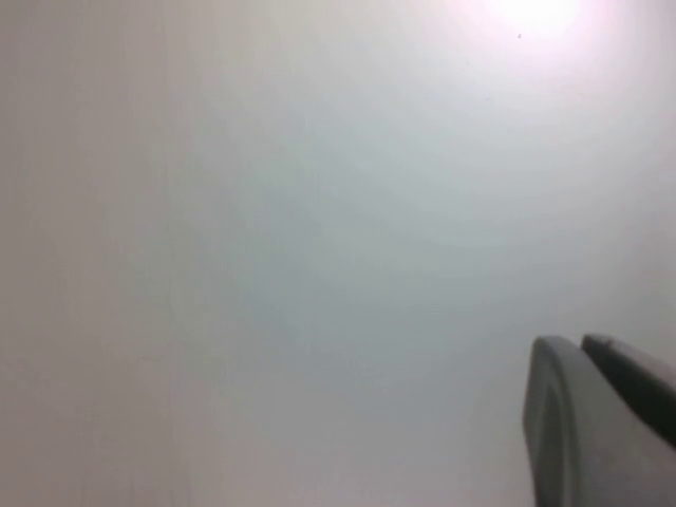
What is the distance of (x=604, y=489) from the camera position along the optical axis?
1.94 inches

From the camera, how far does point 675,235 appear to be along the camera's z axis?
32.9 centimetres

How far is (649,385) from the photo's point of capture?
90 millimetres

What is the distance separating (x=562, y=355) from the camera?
101 mm
